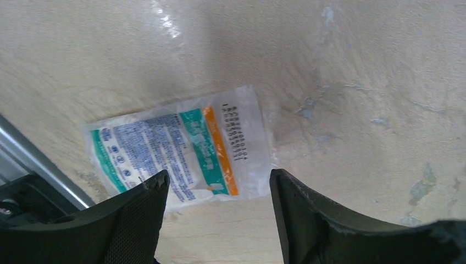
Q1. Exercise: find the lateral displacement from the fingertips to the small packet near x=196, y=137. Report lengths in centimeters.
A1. left: 1.9 cm

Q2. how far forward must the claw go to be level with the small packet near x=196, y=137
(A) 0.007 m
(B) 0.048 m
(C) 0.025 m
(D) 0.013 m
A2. (C) 0.025 m

